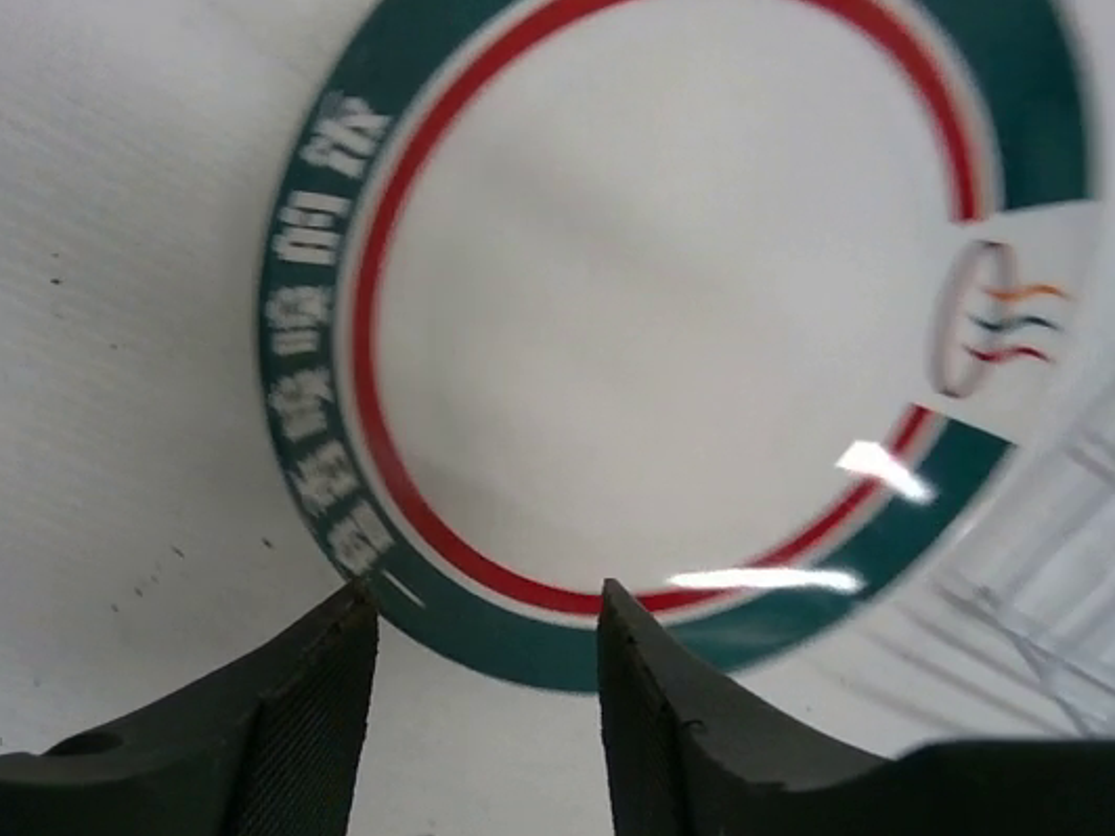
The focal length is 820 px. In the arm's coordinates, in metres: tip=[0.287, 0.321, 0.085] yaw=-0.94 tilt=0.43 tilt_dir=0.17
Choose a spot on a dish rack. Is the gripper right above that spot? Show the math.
Dish rack: pixel (1080, 547)
Spot straight below the gripper: (440, 439)
Error right in the image ≈ 0.223 m
Error up in the image ≈ -0.061 m
Image right, in the arm's axes = (cos(yaw), sin(yaw)) = (cos(-0.94), sin(-0.94)) = (0.590, -0.808)
Image up, in the arm's axes = (-sin(yaw), cos(yaw)) = (0.808, 0.590)
Move = error right * image right + error up * image up = 0.223 * (0.590, -0.808) + (-0.061) * (0.808, 0.590) = (0.082, -0.216) m
Goal = tip + move = (0.287, 0.321) + (0.082, -0.216) = (0.369, 0.105) m
Distance to move = sqrt(0.082^2 + (-0.216)^2) = 0.231 m
Lined up (within 0.02 m)? 0.231 >= 0.02, so no
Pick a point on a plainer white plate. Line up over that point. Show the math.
Plainer white plate: pixel (675, 294)
Spot straight below the gripper: (440, 439)
Error right in the image ≈ 0.060 m
Error up in the image ≈ 0.034 m
Image right, in the arm's axes = (cos(yaw), sin(yaw)) = (cos(-0.94), sin(-0.94)) = (0.590, -0.808)
Image up, in the arm's axes = (-sin(yaw), cos(yaw)) = (0.808, 0.590)
Move = error right * image right + error up * image up = 0.060 * (0.590, -0.808) + 0.034 * (0.808, 0.590) = (0.063, -0.028) m
Goal = tip + move = (0.287, 0.321) + (0.063, -0.028) = (0.350, 0.293) m
Distance to move = sqrt(0.063^2 + (-0.028)^2) = 0.069 m
Lined up to begin with (within 0.02 m)? 0.069 >= 0.02, so no
